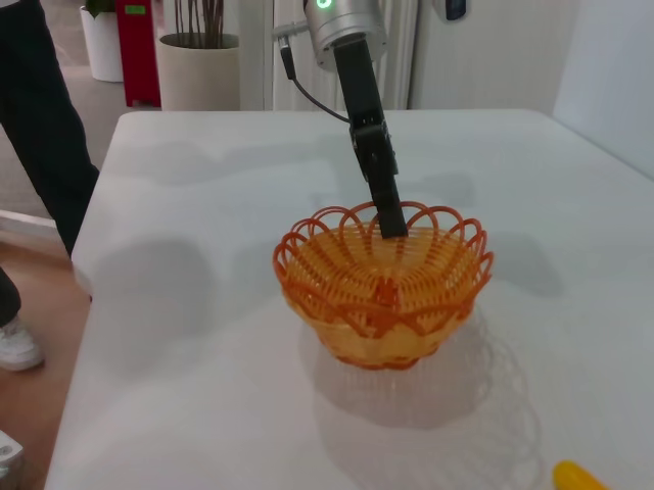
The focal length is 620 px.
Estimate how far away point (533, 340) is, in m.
0.415
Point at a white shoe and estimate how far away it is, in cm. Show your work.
Pixel: (18, 344)
Endpoints: (4, 326), (26, 369)
Apparent span = √((26 − 4)² + (369 − 326)²) = 48 px
Physical span ≈ 11.6 cm
Depth = focal length × physical span ÷ apparent span = 620 × 11.6 ÷ 48 = 149.8 cm
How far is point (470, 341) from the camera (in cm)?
41.1
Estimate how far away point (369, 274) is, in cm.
43.3
